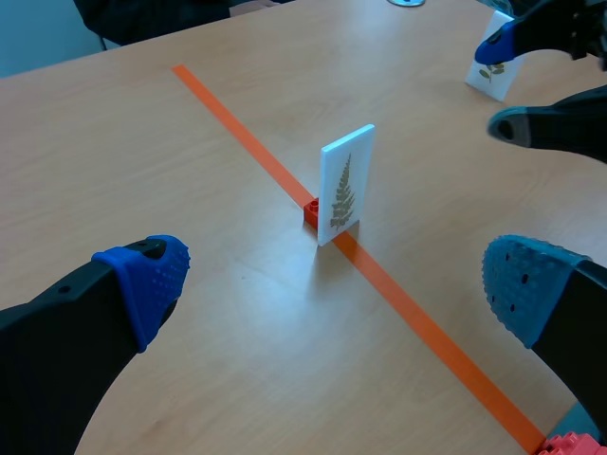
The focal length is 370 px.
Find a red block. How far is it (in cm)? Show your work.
Location: (310, 209)
Endpoints: (311, 201), (311, 226)
Size in the image = 226 - 201 = 25 px
True size ~ 2.4 cm
Distance = focal length * true size / size in the image = 370 * 2.4 / 25 = 35.5 cm
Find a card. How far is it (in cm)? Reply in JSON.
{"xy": [346, 156], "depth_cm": 29.3}
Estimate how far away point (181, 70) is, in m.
0.504
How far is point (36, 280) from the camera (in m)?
0.324
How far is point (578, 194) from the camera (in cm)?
41.5
